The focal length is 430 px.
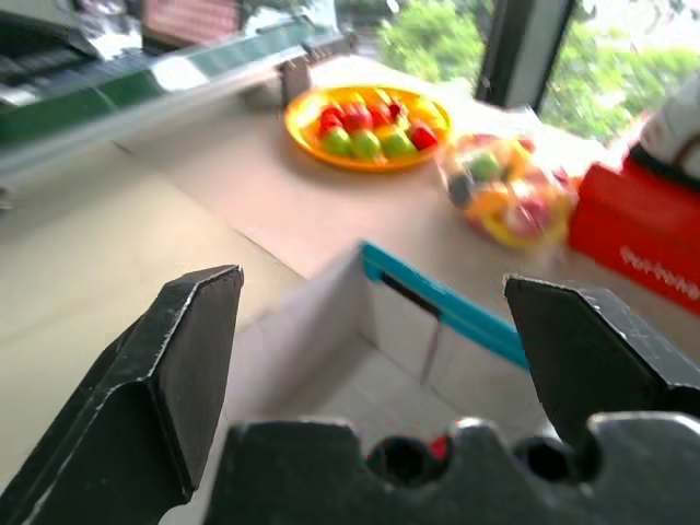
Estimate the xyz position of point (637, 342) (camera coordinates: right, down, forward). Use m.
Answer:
(0.043, 0.012, 0.063)

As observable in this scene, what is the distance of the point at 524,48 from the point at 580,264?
630mm

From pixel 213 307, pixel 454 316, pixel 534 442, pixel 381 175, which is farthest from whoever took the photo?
pixel 381 175

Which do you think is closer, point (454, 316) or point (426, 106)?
point (454, 316)

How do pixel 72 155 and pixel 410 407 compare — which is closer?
pixel 410 407

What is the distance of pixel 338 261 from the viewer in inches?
8.39

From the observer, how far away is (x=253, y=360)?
0.670 ft

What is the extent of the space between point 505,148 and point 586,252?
10.8 cm

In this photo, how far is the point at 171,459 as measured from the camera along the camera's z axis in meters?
0.06

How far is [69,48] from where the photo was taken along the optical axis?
506 mm

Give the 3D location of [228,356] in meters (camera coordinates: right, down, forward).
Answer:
(-0.024, 0.019, 0.087)

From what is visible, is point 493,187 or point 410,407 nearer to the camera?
point 410,407

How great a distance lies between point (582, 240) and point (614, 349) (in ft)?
1.06

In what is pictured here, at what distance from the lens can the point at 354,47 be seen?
1.695 ft

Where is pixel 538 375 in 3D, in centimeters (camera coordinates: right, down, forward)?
(3.9, 2.3, 8.7)

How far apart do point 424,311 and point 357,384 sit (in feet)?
0.18

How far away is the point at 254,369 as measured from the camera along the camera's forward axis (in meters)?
0.21

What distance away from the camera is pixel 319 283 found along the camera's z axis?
21.2 centimetres

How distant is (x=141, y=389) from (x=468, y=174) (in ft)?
1.12

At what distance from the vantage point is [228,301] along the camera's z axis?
90 mm

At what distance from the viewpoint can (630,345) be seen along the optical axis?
0.06 m

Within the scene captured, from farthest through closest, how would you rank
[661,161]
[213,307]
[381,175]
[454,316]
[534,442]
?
[381,175] > [661,161] > [454,316] > [213,307] > [534,442]

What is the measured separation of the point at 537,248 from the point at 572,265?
0.093 feet
